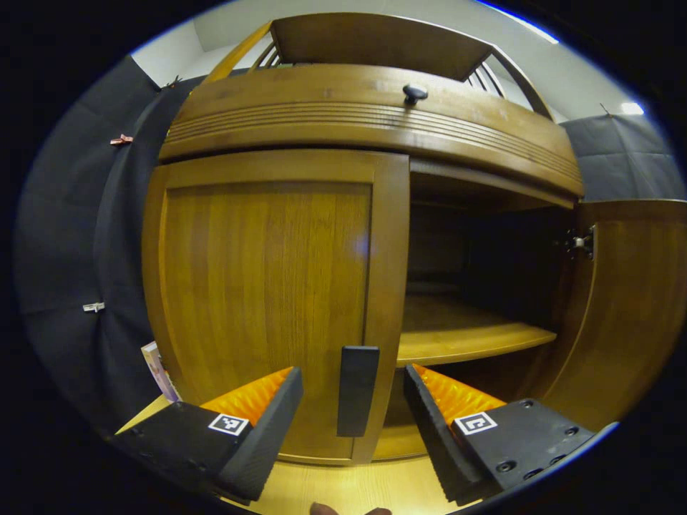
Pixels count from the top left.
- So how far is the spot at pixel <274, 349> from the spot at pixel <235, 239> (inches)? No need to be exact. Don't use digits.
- Five inches
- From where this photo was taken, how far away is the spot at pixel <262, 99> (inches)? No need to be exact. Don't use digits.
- Seven inches
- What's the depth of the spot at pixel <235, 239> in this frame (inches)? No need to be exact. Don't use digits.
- Seven inches
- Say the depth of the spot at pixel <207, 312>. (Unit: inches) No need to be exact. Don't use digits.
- Seven inches
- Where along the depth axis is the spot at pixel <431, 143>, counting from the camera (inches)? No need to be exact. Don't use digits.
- Seven inches
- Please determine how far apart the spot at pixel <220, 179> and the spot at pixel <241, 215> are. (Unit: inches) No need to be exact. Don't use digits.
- Two inches
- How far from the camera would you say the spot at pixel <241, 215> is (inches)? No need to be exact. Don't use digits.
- Seven inches
